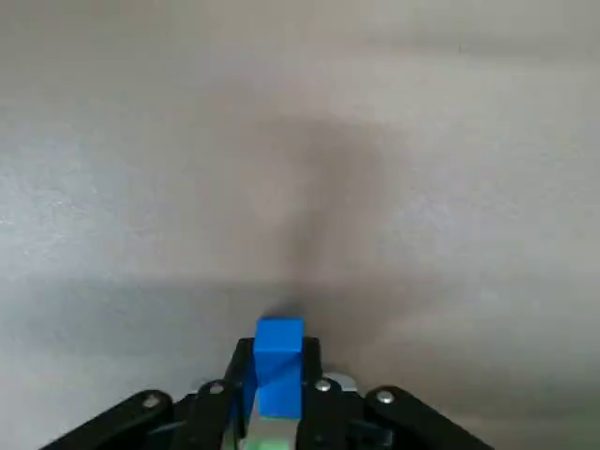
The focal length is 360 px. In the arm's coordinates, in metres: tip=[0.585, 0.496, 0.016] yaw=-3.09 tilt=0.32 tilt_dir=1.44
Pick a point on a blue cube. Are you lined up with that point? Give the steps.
Blue cube: pixel (277, 364)
Where the gripper would land: (281, 353)
Offset right in the picture ~ 0.000 m
Offset up in the picture ~ 0.009 m, ignoring height (the point only appears below the landing spot because of the viewpoint)
Picture right, in the arm's axes = (cos(yaw), sin(yaw)) = (cos(-3.09), sin(-3.09)) = (-0.999, -0.052)
Picture up, in the arm's axes = (-sin(yaw), cos(yaw)) = (0.052, -0.999)
Move = offset right * picture right + offset up * picture up = 0.000 * (-0.999, -0.052) + 0.009 * (0.052, -0.999) = (0.000, -0.009) m
Goal = tip + move = (0.585, 0.496) + (0.000, -0.009) = (0.585, 0.487) m
Length of the move = sqrt(0.000**2 + (-0.009)**2) = 0.009 m
Lined up (within 0.02 m)? 0.009 < 0.02, so yes
